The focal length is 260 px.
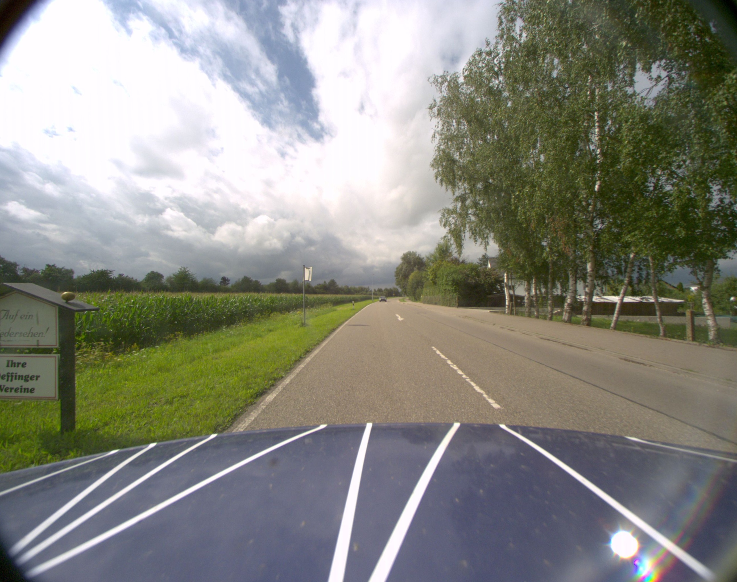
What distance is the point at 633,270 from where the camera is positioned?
894 centimetres

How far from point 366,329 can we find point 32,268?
11864 cm

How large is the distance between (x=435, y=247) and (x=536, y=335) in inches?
1333

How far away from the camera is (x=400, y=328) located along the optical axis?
1184cm

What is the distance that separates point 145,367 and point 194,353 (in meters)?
1.49

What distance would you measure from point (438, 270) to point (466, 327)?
22.1 m

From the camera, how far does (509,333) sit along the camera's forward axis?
10016mm

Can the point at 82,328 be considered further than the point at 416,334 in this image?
No

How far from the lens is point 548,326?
11.1 m

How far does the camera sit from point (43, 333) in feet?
9.09

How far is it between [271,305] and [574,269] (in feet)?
64.8

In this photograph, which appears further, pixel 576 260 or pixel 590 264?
pixel 576 260

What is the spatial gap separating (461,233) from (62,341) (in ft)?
46.5

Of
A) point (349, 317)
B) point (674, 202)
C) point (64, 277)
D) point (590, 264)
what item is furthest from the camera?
point (64, 277)

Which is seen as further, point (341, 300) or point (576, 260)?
point (341, 300)

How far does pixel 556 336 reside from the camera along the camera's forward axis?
8665 mm

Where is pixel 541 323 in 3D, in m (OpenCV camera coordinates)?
(8.03, 1.37, 12.09)

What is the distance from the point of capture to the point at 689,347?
6.71 m

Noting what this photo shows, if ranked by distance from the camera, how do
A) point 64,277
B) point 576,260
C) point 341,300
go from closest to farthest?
point 576,260 < point 341,300 < point 64,277

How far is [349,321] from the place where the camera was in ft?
52.8

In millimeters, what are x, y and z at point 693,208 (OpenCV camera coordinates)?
(8035, -2121, 6422)

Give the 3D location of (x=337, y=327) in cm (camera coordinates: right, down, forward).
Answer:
(-156, 162, 1240)

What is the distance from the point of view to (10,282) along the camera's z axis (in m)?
65.5
